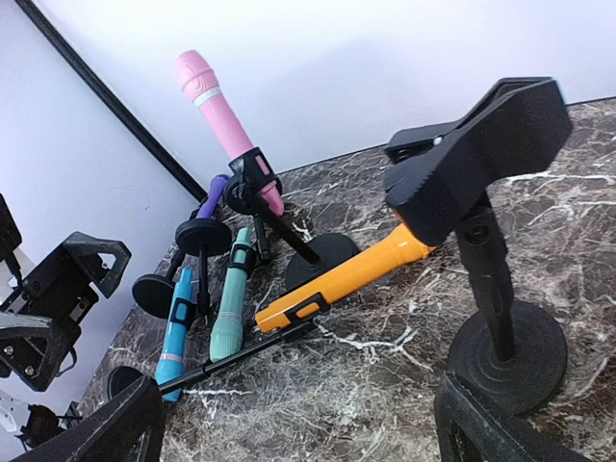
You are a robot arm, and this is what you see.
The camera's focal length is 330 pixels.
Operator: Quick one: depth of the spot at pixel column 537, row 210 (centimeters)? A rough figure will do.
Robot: approx. 30 cm
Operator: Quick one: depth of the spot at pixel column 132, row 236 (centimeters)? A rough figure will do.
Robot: approx. 84 cm
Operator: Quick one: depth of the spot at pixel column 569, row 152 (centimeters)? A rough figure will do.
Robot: approx. 31 cm
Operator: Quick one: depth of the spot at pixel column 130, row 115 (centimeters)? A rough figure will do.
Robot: approx. 83 cm
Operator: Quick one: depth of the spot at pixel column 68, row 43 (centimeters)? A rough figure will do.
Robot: approx. 67 cm
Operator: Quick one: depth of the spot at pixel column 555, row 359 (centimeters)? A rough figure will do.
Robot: approx. 19 cm
